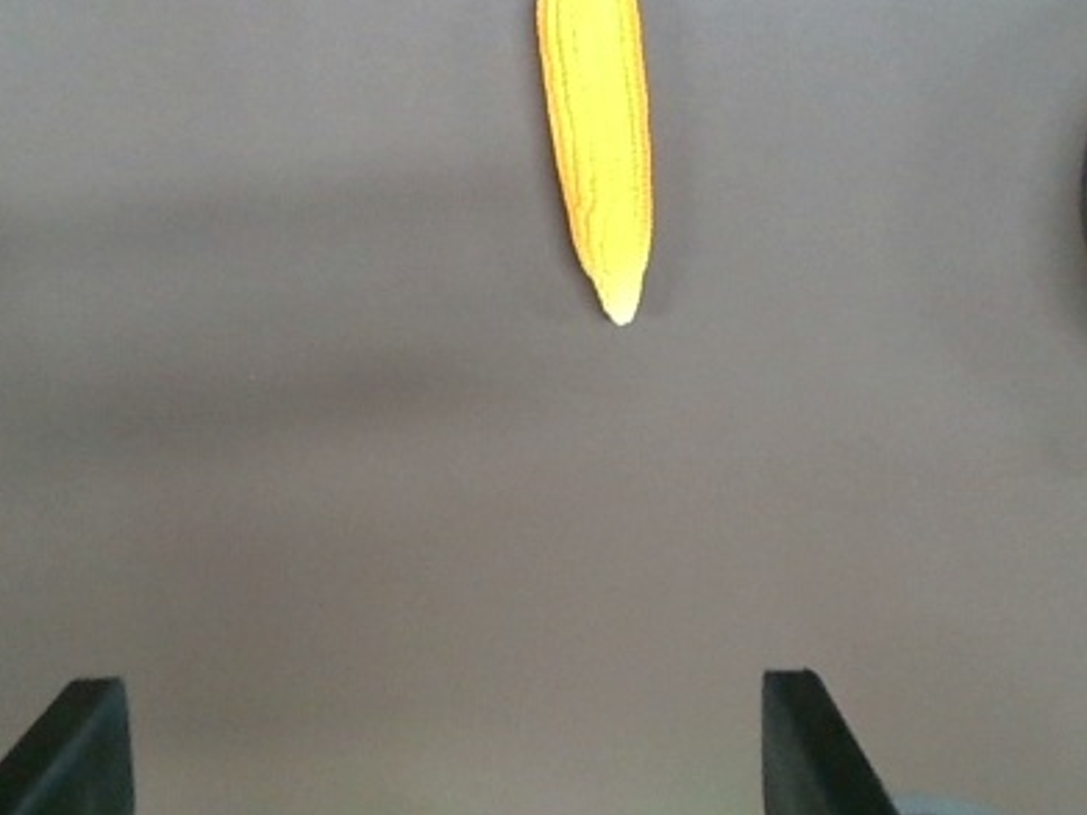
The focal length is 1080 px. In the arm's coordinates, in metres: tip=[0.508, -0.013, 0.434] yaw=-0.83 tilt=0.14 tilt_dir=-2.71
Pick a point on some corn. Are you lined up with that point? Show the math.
Corn: pixel (590, 40)
Going straight down, the gripper lands at: (526, 211)
Offset right in the image ≈ 0.034 m
Offset up in the image ≈ 0.091 m
Image right, in the arm's axes = (cos(yaw), sin(yaw)) = (cos(-0.83), sin(-0.83)) = (0.675, -0.738)
Image up, in the arm's axes = (-sin(yaw), cos(yaw)) = (0.738, 0.675)
Move = offset right * image right + offset up * image up = 0.034 * (0.675, -0.738) + 0.091 * (0.738, 0.675) = (0.090, 0.036) m
New position = tip + move = (0.508, -0.013) + (0.090, 0.036) = (0.598, 0.023) m
Length of the move = sqrt(0.090^2 + 0.036^2) = 0.097 m
Lined up (within 0.02 m)? 0.097 >= 0.02, so no
